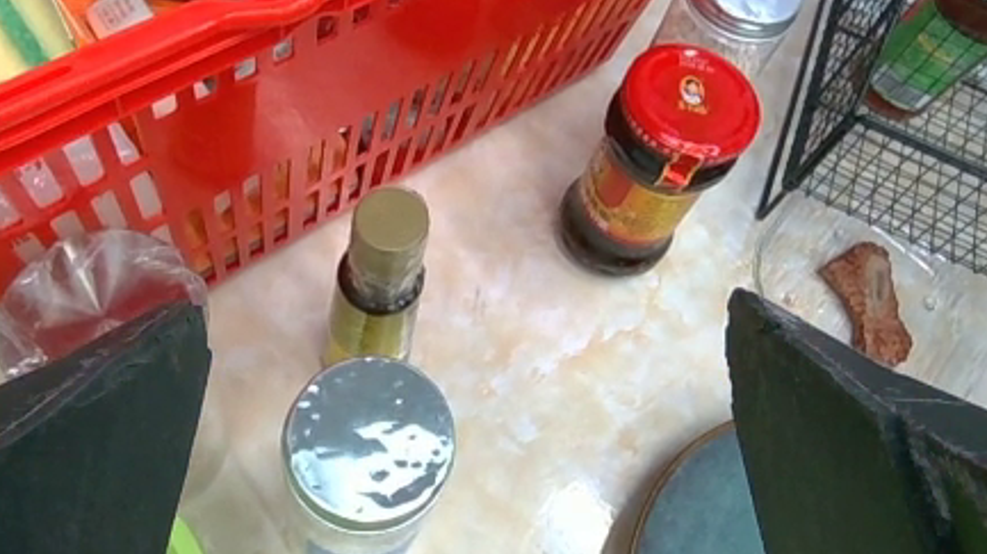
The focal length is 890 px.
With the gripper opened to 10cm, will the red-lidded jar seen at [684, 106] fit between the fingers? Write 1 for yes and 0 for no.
1

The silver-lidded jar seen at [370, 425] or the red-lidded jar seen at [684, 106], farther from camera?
the red-lidded jar

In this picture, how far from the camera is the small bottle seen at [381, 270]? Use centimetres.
34.1cm

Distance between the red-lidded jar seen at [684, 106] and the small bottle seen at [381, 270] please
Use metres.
0.165m

